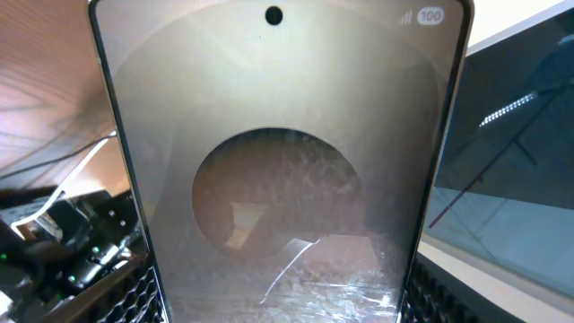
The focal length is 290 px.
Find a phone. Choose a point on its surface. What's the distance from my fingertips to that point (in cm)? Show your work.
Where the fingertips would meet: pixel (286, 264), depth ≈ 9.5 cm
Phone: pixel (282, 97), depth ≈ 7.4 cm
Ahead = object depth - fingertip depth = 7.4 - 9.5 = -2.1 cm
Right of the fingertips ≈ -0.1 cm
Down from the fingertips ≈ -5.0 cm
Straight-line distance = sqrt(ahead^2 + right^2 + down^2) = sqrt((-2.1)^2 + (-0.1)^2 + (-5.0)^2) = 5.4 cm
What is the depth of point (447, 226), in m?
2.940
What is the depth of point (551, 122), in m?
2.060
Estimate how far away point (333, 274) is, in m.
0.095
